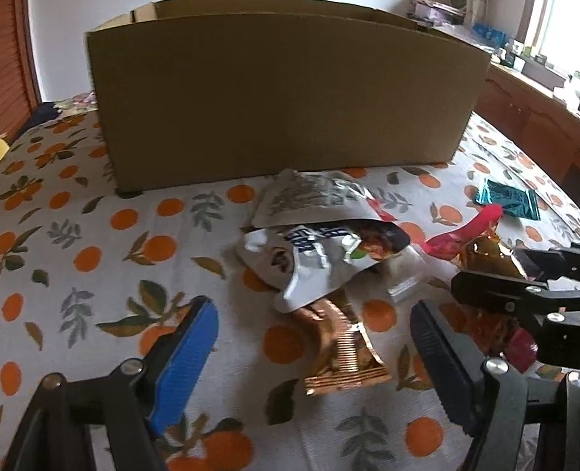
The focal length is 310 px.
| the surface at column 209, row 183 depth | 222 millimetres |
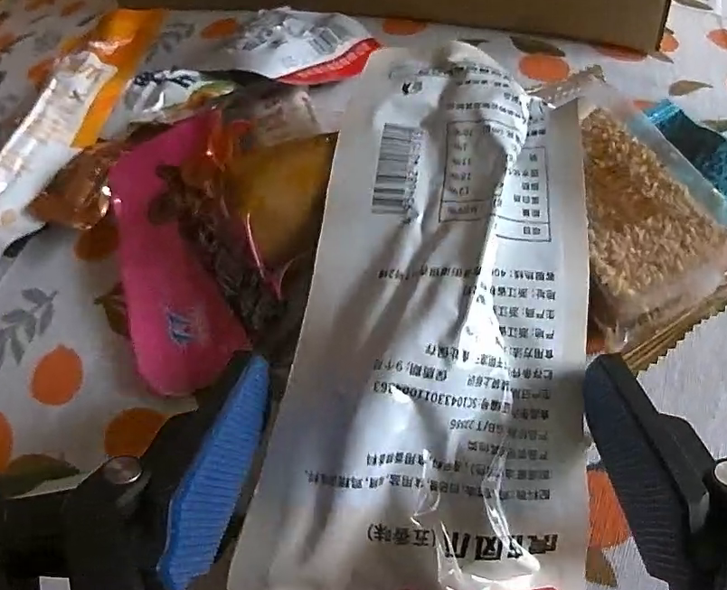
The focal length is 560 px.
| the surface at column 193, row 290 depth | 153 millimetres |
